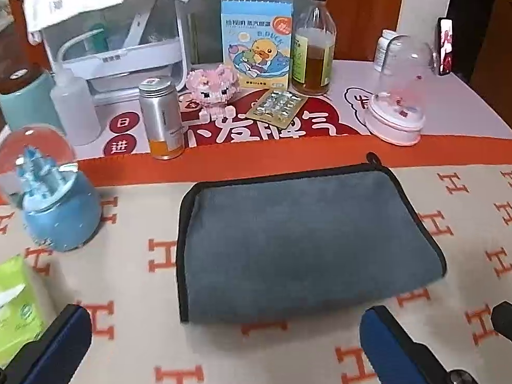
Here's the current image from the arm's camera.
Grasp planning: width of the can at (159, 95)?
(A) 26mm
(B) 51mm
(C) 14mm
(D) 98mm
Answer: B
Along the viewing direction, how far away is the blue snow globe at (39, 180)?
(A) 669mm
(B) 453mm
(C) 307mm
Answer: C
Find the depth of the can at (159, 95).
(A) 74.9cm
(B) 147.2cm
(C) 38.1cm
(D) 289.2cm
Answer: C
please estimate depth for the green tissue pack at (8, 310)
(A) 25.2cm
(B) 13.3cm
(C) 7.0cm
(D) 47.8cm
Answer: A
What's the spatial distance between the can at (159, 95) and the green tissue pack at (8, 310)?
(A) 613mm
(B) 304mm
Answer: B
